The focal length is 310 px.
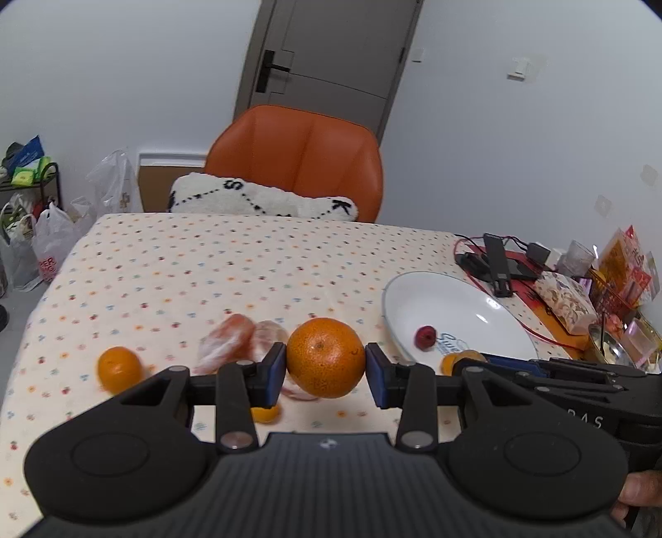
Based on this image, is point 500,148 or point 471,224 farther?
point 471,224

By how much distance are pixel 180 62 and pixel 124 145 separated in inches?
20.63

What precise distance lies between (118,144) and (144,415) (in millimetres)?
1754

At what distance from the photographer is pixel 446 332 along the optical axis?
13.94 inches

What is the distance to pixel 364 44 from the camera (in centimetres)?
135.7

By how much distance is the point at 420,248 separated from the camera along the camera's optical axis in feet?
1.83

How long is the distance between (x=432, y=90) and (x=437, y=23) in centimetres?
45.8

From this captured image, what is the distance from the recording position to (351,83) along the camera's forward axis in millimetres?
1494

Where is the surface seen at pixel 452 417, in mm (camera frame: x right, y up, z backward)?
(117, -133, -254)

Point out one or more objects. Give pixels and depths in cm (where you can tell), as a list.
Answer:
- floor (25, 308)
- white cushion (261, 201): 72.9 cm
- small orange (119, 369): 17.7 cm
- orange chair (298, 157): 81.3 cm
- plate (447, 302): 38.8 cm

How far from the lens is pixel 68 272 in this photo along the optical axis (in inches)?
10.62

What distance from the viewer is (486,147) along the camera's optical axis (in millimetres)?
1074

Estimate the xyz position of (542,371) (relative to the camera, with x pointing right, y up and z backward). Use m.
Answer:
(0.145, -0.064, -0.165)

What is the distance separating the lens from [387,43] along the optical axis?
4.537 feet

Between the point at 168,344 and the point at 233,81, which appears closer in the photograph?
the point at 168,344

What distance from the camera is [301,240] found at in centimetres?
46.7

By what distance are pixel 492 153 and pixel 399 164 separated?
637 mm

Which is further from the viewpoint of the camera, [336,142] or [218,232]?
[336,142]
